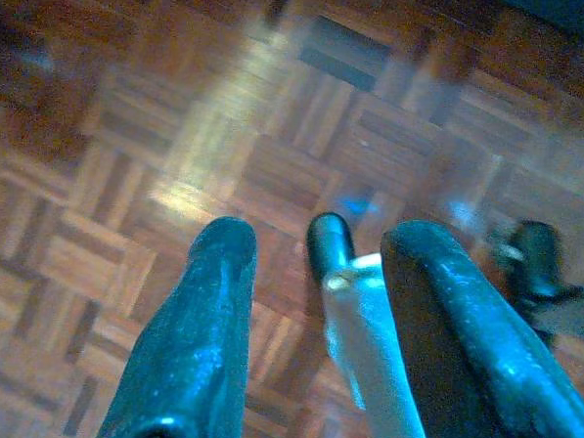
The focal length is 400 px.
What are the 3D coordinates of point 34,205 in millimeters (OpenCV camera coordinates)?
(-439, -23, 664)

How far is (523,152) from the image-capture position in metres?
0.632

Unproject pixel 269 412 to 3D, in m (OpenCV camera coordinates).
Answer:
(-0.038, 0.333, 0.674)

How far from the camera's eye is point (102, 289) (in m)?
0.668

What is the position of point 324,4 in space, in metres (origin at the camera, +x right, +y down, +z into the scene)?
(0.052, -0.343, 0.622)

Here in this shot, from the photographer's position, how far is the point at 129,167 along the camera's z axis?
64.9 cm

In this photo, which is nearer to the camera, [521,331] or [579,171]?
[521,331]

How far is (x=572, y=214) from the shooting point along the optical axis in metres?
0.633

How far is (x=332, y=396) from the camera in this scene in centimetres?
66.7

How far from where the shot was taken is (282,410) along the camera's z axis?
0.672 m

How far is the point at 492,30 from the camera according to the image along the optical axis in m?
0.617

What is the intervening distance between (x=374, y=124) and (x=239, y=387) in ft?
2.021

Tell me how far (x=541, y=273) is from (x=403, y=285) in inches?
23.73

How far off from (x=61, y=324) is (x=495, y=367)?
30.38 inches

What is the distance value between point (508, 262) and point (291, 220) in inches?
13.89

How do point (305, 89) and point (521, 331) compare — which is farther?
point (305, 89)

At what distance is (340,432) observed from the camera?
67.1cm

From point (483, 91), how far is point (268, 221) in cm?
40.6

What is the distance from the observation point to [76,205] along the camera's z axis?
2.165ft

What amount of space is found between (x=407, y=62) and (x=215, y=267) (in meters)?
0.644
